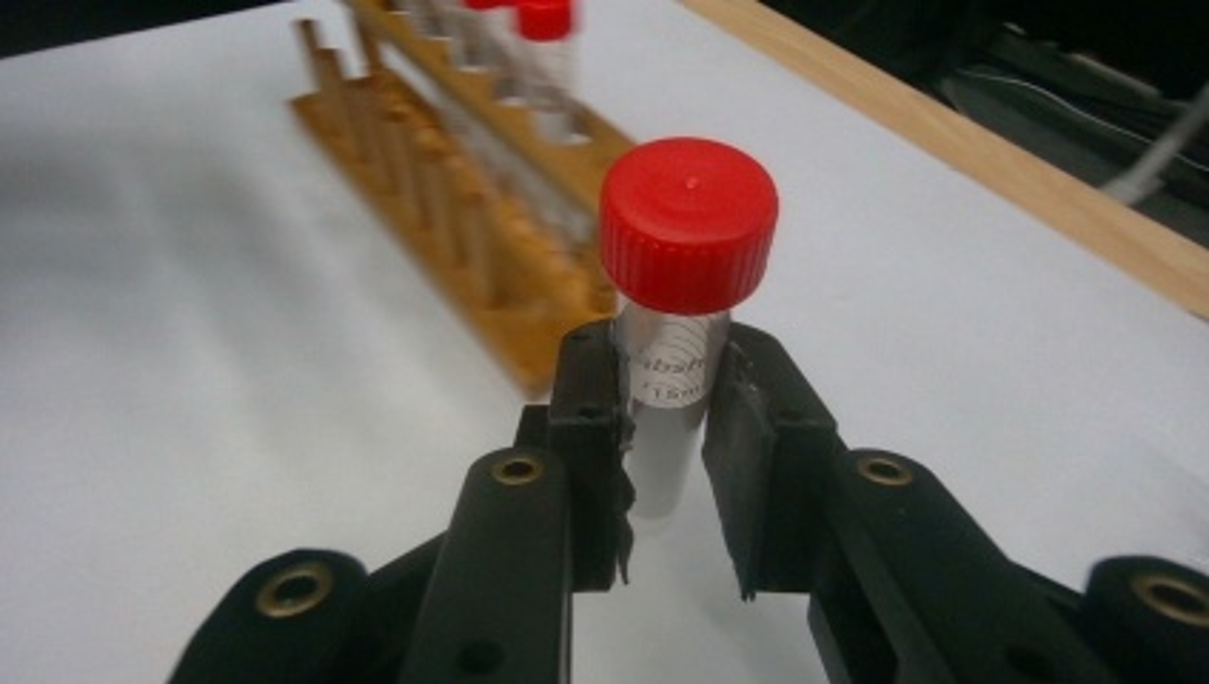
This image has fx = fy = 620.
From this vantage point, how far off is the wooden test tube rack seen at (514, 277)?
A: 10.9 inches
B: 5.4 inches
A

